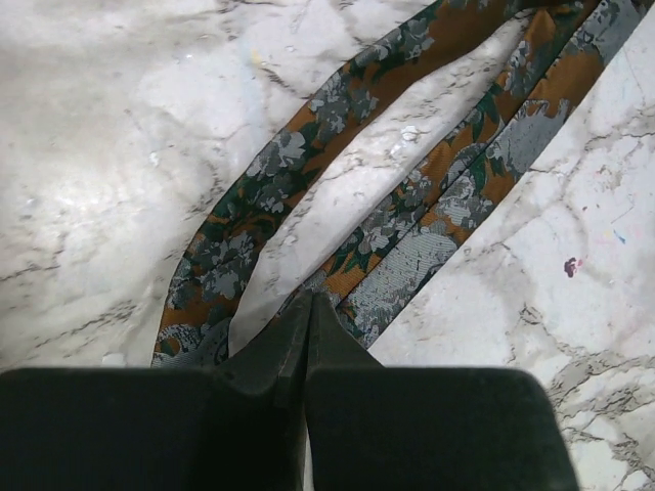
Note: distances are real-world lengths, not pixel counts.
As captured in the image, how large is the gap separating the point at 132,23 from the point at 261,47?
4.3 centimetres

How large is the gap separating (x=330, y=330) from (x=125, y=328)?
0.077 meters

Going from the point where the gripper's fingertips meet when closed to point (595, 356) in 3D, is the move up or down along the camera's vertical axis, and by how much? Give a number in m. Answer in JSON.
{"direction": "down", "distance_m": 0.035}

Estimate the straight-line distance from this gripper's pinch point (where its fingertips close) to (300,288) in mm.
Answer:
8

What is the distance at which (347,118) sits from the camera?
0.152 meters

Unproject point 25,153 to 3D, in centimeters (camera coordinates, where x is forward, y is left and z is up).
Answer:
(12.5, 9.6, 3.0)

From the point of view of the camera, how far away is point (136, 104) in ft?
0.441

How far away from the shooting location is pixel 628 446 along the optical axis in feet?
0.689

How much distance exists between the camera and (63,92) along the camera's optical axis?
0.128 meters

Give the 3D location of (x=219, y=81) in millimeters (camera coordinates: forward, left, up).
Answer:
(142, 40, 60)

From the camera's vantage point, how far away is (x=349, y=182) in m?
0.158

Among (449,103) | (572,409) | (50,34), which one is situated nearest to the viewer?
(50,34)

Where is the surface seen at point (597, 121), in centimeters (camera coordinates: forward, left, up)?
(19.8, -13.3, 6.5)

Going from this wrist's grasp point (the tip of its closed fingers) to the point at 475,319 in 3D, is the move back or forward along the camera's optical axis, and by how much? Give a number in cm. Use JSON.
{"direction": "forward", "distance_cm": 2.9}

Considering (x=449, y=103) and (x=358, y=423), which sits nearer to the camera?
(x=358, y=423)

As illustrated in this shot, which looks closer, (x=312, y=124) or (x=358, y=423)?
(x=358, y=423)

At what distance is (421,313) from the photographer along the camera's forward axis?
0.556 ft

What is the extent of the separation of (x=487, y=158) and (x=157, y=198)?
130 mm

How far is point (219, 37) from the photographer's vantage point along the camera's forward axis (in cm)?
14.2

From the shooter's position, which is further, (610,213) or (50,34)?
(610,213)

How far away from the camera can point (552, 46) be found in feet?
0.579

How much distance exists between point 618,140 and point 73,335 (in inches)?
10.11

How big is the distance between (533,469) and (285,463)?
47 mm

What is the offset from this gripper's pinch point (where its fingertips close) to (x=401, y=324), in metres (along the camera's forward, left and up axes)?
(0.018, -0.036, -0.012)

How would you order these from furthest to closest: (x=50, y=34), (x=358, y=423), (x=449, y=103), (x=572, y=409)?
(x=572, y=409) → (x=449, y=103) → (x=50, y=34) → (x=358, y=423)

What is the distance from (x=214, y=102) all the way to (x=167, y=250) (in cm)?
5.5

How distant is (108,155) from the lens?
13.2cm
